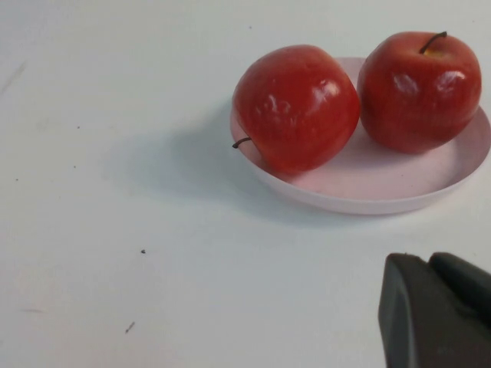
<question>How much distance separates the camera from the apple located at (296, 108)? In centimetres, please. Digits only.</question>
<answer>26.5</answer>
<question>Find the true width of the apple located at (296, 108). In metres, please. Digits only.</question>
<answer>0.069</answer>
